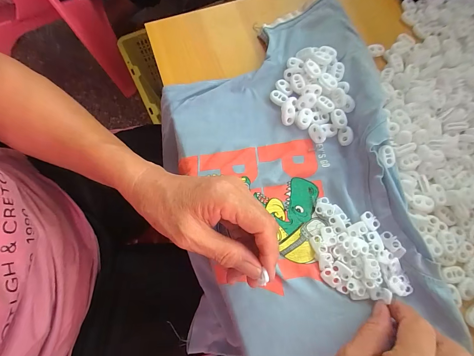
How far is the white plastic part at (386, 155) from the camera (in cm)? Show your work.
Endpoints: (386, 144), (386, 168)
Physical size ≈ 2.3 cm
Apparent size = 168 - 144 = 24 px
Focal length ≈ 250 px
Distance from the camera = focal length × physical size / apparent size = 250 × 2.3 / 24 = 24.0 cm
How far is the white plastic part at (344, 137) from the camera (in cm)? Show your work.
Endpoints: (345, 126), (345, 146)
Physical size ≈ 2.1 cm
Apparent size = 146 - 126 = 20 px
Distance from the camera = focal length × physical size / apparent size = 250 × 2.1 / 20 = 26.2 cm
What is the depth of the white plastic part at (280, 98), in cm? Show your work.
Endpoints: (270, 92), (284, 102)
Physical size ≈ 2.0 cm
Apparent size = √((284 - 270)² + (102 - 92)²) = 17 px
Distance from the camera = focal length × physical size / apparent size = 250 × 2.0 / 17 = 29.4 cm
